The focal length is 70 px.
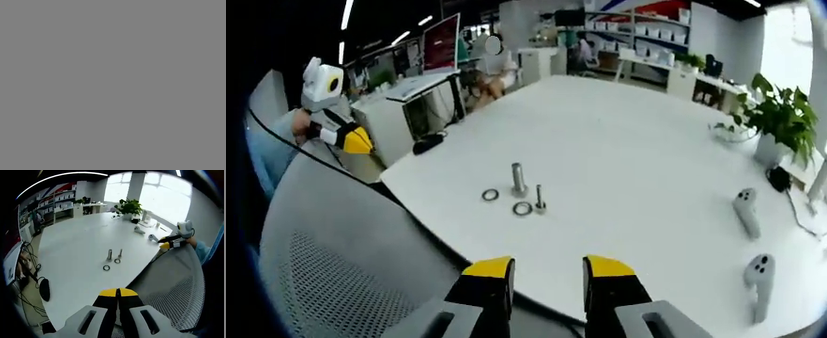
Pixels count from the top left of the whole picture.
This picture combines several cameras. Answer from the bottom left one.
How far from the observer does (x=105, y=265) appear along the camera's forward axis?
0.378 m

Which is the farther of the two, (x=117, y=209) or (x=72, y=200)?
(x=72, y=200)

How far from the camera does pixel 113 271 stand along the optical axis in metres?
0.356

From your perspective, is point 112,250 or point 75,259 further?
point 112,250

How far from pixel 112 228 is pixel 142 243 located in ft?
1.112

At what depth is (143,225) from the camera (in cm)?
99.3

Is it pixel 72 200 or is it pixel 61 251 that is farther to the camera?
pixel 72 200

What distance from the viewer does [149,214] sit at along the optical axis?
6.932 feet

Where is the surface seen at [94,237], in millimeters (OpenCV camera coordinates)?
(-173, -142, 554)

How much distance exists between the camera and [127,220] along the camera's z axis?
41.76 inches

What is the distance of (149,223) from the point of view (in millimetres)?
1171

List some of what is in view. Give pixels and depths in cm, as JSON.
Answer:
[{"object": "potted plant", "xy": [129, 206], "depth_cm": 89.5}, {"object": "white table", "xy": [77, 247], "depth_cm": 44.3}]

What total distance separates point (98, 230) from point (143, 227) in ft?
2.078

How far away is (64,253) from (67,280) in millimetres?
201

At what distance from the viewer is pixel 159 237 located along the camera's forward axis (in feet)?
2.543

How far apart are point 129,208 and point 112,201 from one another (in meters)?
3.168

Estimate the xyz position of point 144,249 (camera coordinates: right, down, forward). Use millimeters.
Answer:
(217, -49, 538)

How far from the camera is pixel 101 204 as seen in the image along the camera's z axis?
2.812m
